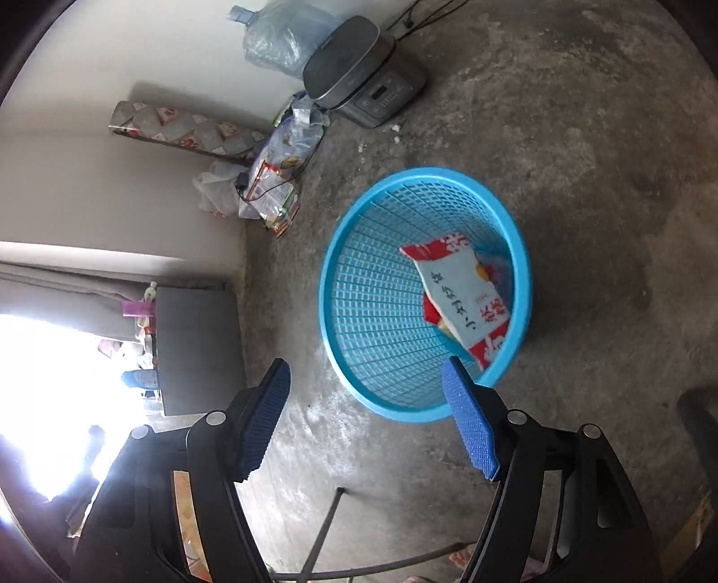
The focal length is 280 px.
> How far away does the basket sit from the point where this was shot (inches)? Reply in plain English.
Estimated at 14.4 in.
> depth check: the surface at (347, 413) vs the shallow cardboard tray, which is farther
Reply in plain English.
I can't answer that: there isn't a shallow cardboard tray in the photo.
